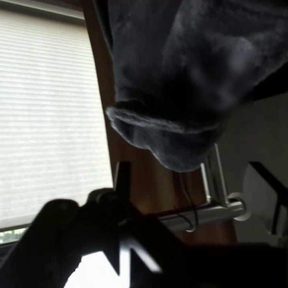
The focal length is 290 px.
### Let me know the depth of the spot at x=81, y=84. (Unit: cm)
Approximately 106.3cm.

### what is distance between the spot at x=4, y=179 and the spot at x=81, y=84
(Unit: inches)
It comes to 16.7in.

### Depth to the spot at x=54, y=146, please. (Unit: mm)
Its depth is about 959mm.

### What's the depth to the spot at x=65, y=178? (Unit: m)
Estimated at 0.953m.

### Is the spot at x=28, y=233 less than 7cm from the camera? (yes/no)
No.

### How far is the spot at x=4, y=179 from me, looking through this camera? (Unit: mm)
I'd say 861mm.

